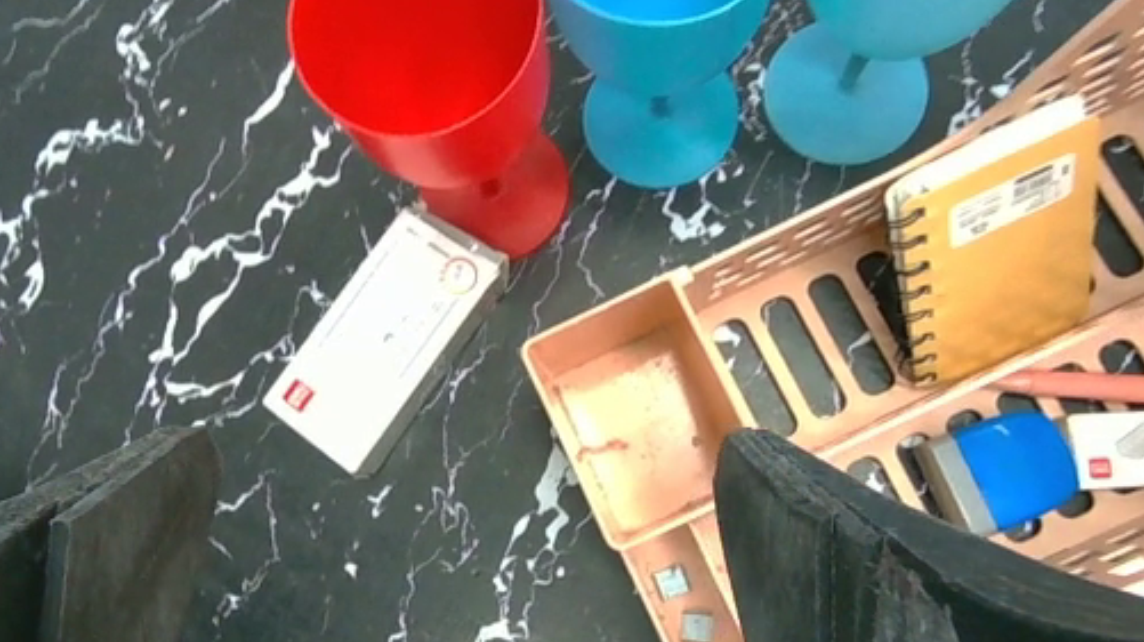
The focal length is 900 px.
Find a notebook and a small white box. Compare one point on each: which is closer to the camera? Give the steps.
Notebook: pixel (994, 220), depth ≈ 33.7 cm
Small white box: pixel (425, 289), depth ≈ 40.3 cm
Compare the depths: 33.7 < 40.3
Closer: notebook
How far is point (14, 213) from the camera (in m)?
0.49
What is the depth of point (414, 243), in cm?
40.7
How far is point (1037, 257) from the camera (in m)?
0.35
